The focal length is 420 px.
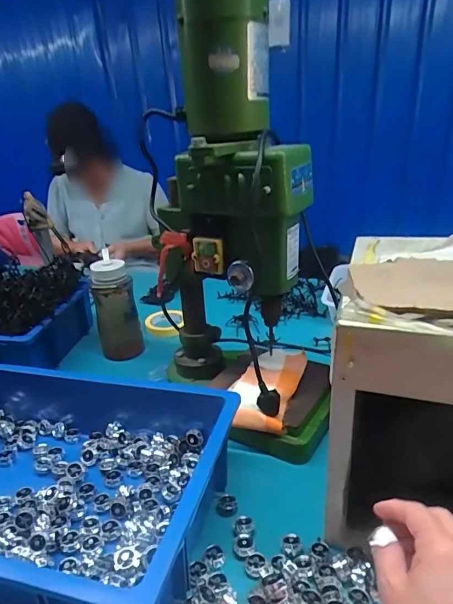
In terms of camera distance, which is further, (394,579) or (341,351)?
(341,351)

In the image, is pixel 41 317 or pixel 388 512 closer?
pixel 388 512

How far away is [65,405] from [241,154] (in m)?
0.489

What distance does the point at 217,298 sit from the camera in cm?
120.1

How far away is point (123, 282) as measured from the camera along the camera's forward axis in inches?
34.81

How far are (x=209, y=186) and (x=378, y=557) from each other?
19.34 inches

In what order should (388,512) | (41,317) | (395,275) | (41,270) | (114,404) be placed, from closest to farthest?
(388,512), (395,275), (114,404), (41,317), (41,270)

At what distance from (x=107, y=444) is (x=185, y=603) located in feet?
0.909

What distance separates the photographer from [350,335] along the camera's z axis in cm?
35.3

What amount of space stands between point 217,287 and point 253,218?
0.610m

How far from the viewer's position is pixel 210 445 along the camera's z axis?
0.464 metres

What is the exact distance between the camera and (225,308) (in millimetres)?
1220

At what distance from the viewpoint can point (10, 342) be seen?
32.64 inches

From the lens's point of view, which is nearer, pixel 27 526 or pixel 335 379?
pixel 335 379

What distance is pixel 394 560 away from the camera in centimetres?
29.5

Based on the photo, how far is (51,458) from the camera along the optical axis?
1.939 feet

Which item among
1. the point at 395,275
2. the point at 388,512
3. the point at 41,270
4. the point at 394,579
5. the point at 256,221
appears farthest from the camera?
the point at 41,270

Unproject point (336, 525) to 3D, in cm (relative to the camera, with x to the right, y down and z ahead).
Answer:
(12.3, 24.9, 44.0)

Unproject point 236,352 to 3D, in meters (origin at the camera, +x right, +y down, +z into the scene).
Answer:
(0.021, 0.105, 0.849)

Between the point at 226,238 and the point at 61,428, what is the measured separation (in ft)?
1.332

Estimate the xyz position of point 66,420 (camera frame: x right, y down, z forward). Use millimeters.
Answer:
(-270, 200, 679)

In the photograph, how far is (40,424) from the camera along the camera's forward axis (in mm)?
671

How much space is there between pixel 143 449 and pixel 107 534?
0.140m
